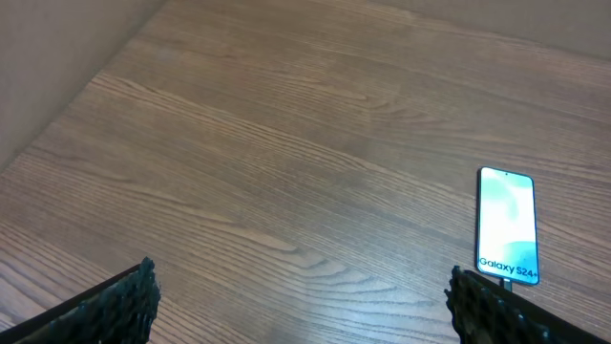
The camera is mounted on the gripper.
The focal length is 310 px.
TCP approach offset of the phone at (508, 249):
249 mm.
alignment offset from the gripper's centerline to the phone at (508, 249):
Right: 266 mm / down: 197 mm.
